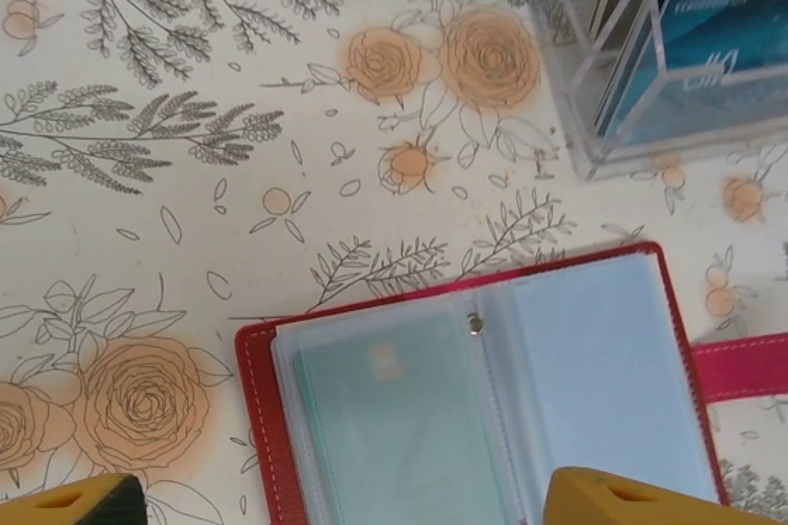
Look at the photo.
distance from fingertips to the holder @ (x=479, y=434): 4 inches
